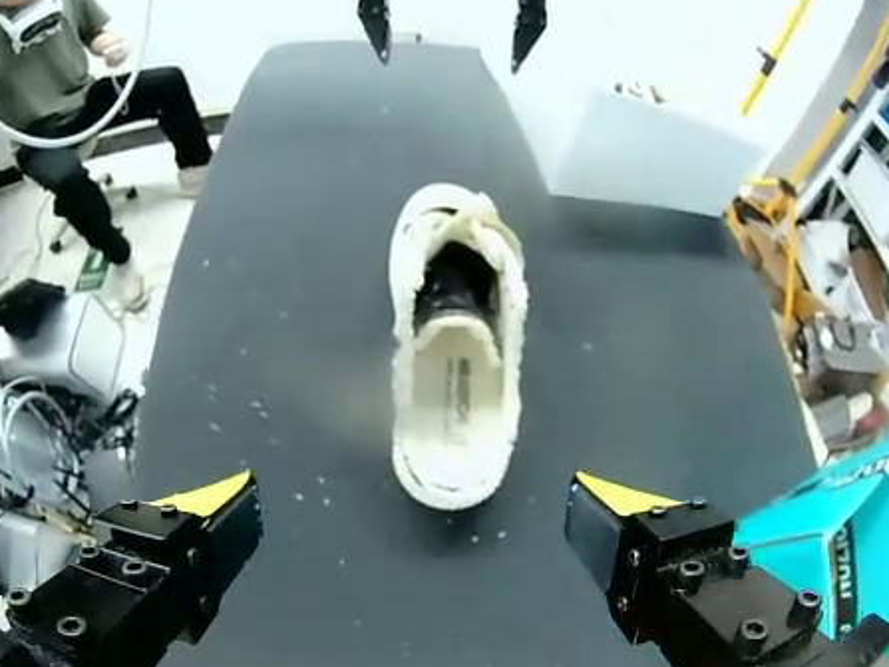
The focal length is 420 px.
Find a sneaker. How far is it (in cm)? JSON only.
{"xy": [456, 353], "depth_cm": 29.5}
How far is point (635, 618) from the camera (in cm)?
6.3
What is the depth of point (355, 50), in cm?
57.8
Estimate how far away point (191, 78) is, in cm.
124.8
